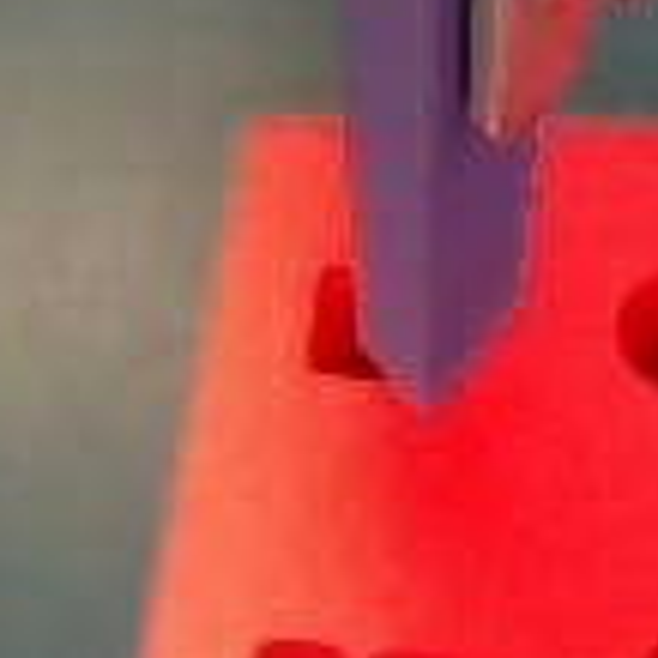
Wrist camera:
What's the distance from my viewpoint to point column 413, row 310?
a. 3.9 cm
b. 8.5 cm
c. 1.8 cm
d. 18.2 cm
d.
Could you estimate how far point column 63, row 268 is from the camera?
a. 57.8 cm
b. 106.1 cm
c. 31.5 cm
c.
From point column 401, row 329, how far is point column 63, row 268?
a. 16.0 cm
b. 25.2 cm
a.
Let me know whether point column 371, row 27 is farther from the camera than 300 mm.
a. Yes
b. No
b.
